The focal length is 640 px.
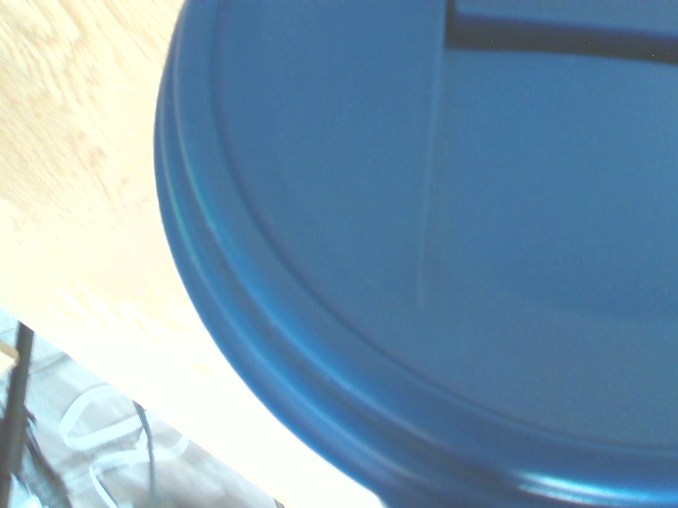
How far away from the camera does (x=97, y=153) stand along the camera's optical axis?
31.7 cm

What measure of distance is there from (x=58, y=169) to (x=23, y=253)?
5.4 centimetres

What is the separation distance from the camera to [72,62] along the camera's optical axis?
290 millimetres

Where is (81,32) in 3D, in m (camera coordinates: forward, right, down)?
(0.283, -0.112, -0.098)

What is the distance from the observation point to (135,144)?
0.318 metres

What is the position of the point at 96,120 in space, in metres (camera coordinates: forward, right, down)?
(0.307, -0.115, -0.065)

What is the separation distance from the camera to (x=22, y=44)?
0.924 feet

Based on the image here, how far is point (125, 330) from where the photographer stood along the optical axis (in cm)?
38.5

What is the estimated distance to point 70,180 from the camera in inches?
12.70

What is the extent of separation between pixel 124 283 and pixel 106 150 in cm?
8.3

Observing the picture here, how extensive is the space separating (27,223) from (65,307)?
5.7 centimetres

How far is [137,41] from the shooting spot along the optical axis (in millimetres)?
289

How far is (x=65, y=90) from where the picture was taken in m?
0.296

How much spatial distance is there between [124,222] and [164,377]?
0.387 feet

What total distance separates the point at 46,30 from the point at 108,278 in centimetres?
13.7

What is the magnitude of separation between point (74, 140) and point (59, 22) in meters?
0.056

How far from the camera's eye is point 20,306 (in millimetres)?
357

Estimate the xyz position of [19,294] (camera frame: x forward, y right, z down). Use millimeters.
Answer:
(353, -174, 21)
